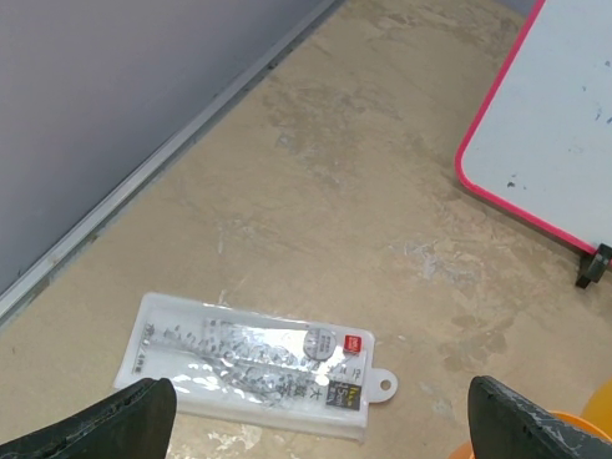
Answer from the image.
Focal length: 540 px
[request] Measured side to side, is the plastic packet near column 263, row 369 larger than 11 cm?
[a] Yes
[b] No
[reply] b
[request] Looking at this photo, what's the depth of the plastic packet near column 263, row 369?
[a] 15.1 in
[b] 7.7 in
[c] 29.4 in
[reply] a
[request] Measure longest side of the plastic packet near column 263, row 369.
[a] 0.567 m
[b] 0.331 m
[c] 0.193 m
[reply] c
